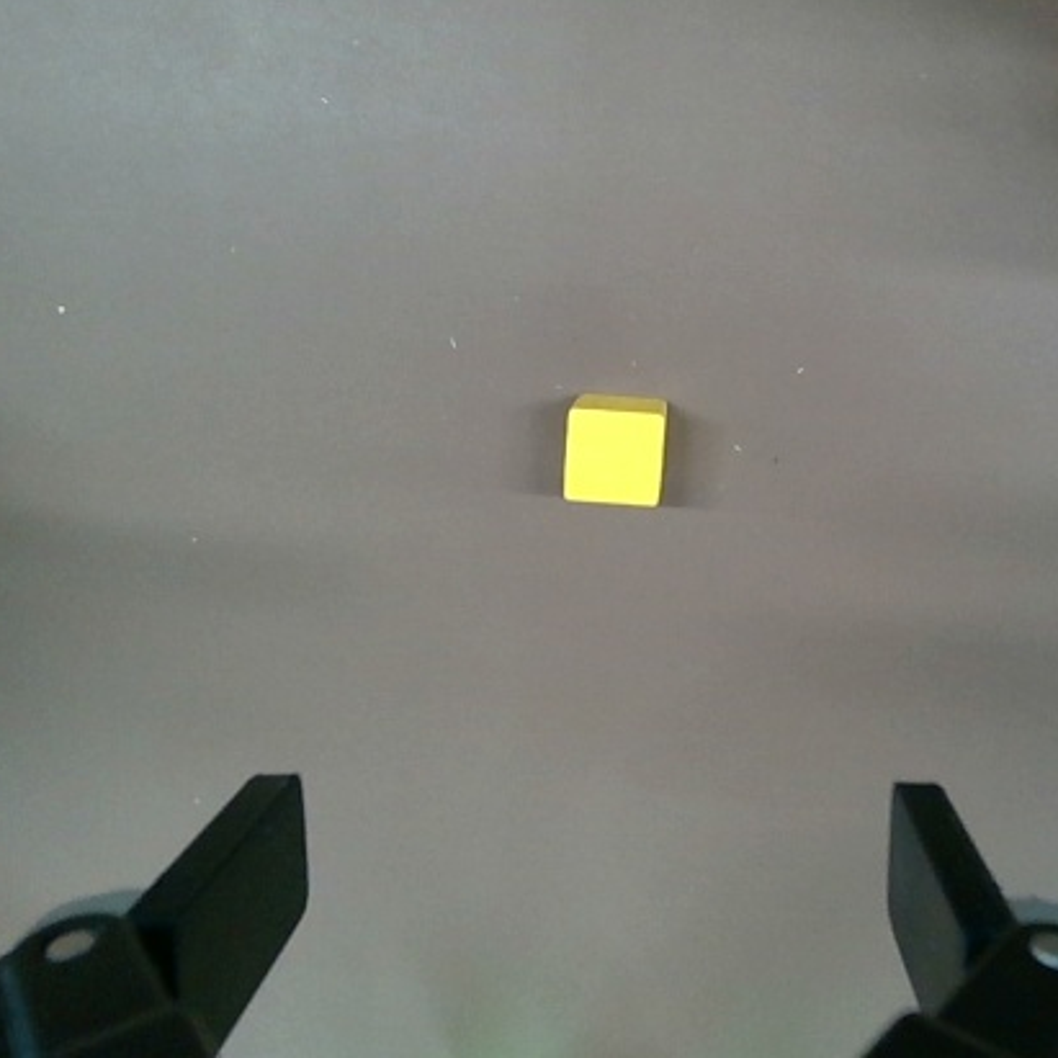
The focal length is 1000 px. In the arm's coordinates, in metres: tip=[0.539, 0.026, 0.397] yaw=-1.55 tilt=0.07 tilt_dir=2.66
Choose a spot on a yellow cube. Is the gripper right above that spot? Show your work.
Yellow cube: pixel (619, 433)
Going straight down, the gripper lands at: (668, 438)
Offset right in the image ≈ -0.025 m
Offset up in the image ≈ 0.003 m
Image right, in the arm's axes = (cos(yaw), sin(yaw)) = (cos(-1.55), sin(-1.55)) = (0.021, -1.000)
Image up, in the arm's axes = (-sin(yaw), cos(yaw)) = (1.000, 0.021)
Move = offset right × image right + offset up × image up = -0.025 × (0.021, -1.000) + 0.003 × (1.000, 0.021) = (0.002, 0.025) m
Target = tip + move = (0.539, 0.026) + (0.002, 0.025) = (0.541, 0.051) m
Length of the move = √(0.002² + 0.025²) = 0.025 m
Lined up (within 0.02 m)? 0.025 ≥ 0.02, so no
